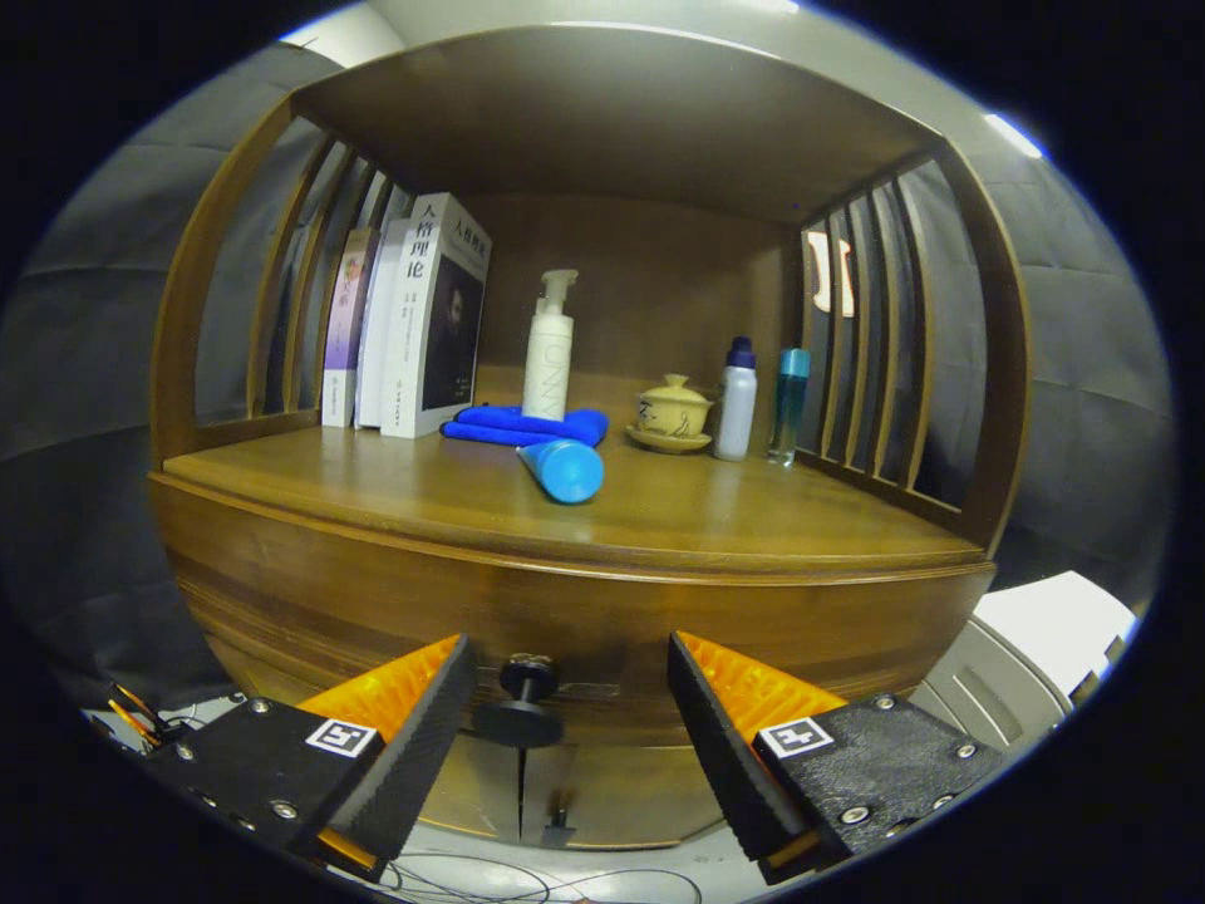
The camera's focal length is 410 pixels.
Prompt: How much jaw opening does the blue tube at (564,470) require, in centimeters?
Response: That'd be about 3.5 cm.

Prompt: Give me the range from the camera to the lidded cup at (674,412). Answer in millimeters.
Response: I'd say 367 mm.

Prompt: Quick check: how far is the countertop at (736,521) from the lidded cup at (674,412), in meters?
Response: 0.196 m or so.

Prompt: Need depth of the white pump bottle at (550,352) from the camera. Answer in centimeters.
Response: Somewhere near 37.8 cm.

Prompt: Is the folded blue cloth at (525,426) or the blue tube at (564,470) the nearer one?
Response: That would be the blue tube.

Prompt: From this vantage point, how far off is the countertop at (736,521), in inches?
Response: Looks like 7.6 in.

